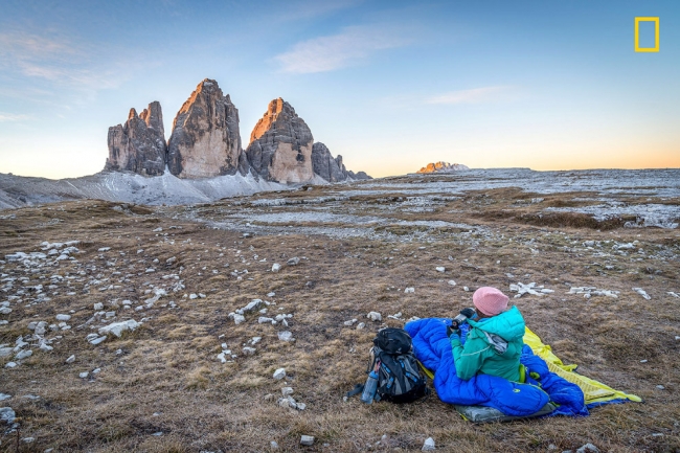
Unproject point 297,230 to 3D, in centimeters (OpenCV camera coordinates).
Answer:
(-313, 31, 2342)

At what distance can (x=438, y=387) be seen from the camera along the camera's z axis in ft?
17.1

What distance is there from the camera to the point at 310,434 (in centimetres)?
426

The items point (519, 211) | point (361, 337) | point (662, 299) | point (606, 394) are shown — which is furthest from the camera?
point (519, 211)

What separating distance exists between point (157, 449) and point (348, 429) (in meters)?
2.43

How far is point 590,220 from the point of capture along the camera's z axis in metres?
20.7

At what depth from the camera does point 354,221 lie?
2828 centimetres

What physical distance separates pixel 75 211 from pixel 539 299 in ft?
146

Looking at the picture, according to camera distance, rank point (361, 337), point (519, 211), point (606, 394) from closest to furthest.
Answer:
1. point (606, 394)
2. point (361, 337)
3. point (519, 211)

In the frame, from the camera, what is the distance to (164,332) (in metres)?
7.71

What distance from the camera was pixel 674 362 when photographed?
6004 mm

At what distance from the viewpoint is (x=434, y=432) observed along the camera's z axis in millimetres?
4301

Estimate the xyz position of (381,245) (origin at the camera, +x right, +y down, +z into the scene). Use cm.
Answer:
(217, 99, 1664)

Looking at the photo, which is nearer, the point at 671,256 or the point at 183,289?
the point at 183,289

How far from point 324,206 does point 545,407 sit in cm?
4236

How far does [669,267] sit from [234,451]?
15.0 m

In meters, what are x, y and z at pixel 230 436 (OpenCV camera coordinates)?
(-1.46, 2.80, 4.23)

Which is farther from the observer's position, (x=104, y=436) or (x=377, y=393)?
(x=377, y=393)

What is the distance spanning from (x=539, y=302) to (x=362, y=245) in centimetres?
926

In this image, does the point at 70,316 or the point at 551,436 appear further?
the point at 70,316

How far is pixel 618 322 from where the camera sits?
741 centimetres

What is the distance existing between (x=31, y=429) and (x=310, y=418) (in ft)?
12.1

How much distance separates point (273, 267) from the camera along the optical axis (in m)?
12.5
